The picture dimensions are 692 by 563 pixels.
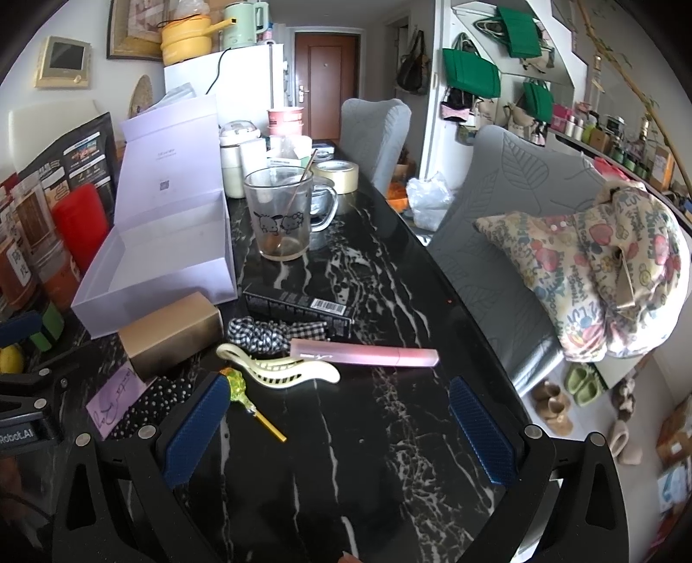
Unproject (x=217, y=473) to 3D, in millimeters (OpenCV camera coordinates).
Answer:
(-94, 136, 156)

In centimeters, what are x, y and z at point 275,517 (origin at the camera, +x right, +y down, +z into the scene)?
(-4.6, 15.6, 13.6)

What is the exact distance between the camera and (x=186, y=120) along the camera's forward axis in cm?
40.9

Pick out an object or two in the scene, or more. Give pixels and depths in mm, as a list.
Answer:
- black marble table [389, 303]: 296 mm

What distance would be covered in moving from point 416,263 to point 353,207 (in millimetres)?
188

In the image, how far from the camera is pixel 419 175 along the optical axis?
188.4 centimetres

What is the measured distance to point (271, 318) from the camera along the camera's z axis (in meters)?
0.273

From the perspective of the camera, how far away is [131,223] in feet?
1.162

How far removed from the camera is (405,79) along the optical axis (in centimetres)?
157.5

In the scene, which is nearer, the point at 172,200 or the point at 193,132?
the point at 172,200

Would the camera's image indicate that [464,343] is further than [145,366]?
Yes

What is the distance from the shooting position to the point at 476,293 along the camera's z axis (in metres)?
0.443

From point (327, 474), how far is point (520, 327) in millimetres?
356

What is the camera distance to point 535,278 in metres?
0.271

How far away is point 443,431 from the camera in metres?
0.188

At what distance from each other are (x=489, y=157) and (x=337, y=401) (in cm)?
52.5

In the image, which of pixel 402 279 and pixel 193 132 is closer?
pixel 402 279

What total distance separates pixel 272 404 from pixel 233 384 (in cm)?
3.7
